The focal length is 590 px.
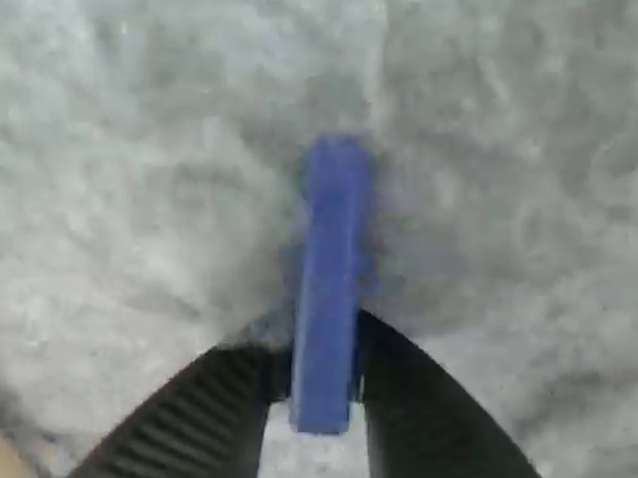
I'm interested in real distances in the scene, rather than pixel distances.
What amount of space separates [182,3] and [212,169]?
0.028 meters

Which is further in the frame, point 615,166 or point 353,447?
point 353,447

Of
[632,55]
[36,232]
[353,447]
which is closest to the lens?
[632,55]

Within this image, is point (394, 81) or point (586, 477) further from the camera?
point (586, 477)

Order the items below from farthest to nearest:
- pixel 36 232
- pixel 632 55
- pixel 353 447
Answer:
pixel 353 447, pixel 36 232, pixel 632 55

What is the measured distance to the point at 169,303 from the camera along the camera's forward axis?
121mm

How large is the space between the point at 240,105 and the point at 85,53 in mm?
25

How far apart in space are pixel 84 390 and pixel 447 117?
9.9cm

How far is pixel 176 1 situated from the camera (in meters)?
0.090

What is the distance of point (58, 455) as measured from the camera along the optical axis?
0.147 metres

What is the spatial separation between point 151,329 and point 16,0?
0.214 ft

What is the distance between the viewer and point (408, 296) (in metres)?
0.116

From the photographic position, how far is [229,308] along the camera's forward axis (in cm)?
12.0

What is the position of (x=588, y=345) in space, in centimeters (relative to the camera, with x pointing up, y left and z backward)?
(-2.1, -5.4, -11.9)

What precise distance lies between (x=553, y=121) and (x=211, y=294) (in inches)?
2.77

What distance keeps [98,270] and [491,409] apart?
8.7cm

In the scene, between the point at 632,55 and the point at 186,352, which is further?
the point at 186,352

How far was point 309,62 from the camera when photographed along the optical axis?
0.093m

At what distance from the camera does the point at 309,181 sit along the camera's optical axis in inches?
4.02

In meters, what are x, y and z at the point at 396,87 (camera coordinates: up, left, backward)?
(0.024, -0.012, -0.094)

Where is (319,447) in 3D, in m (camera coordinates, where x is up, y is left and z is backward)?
(-0.048, 0.000, -0.139)

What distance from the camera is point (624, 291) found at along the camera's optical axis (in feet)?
0.368

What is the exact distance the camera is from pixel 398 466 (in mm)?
88
